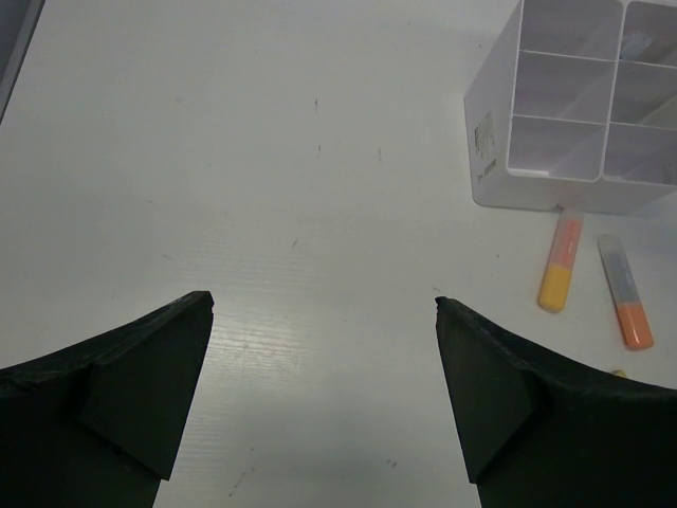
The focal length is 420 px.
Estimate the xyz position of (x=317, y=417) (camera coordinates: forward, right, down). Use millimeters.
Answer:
(353, -18, 136)

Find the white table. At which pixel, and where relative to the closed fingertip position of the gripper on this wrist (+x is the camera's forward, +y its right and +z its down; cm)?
(266, 159), offset (26.7, -6.7, -11.5)

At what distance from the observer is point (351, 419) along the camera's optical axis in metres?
0.357

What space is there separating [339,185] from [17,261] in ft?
0.971

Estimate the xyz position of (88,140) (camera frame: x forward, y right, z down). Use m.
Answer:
(0.397, -0.241, -0.113)

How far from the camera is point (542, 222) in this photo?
0.439 meters

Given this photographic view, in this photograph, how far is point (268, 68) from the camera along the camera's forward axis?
0.448 meters

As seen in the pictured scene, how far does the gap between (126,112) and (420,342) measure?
364 millimetres

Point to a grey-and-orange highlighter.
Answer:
(624, 291)

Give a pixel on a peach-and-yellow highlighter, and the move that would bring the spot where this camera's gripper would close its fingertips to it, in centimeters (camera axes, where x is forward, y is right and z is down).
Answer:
(560,266), offset (26.1, 22.6, -0.8)

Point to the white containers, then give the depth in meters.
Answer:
(492,139), 0.393 meters

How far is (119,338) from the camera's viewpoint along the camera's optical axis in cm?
9.8

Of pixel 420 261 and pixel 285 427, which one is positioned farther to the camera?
pixel 420 261

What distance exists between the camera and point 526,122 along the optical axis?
1.215 feet

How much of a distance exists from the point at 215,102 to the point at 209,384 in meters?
0.280

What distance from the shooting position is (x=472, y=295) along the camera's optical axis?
1.326 ft

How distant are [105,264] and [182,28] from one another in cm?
27.2

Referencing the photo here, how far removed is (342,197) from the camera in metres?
0.416

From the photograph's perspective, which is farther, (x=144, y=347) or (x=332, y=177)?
(x=332, y=177)

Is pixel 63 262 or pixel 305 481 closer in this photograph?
pixel 305 481

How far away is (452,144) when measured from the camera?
1.483 ft
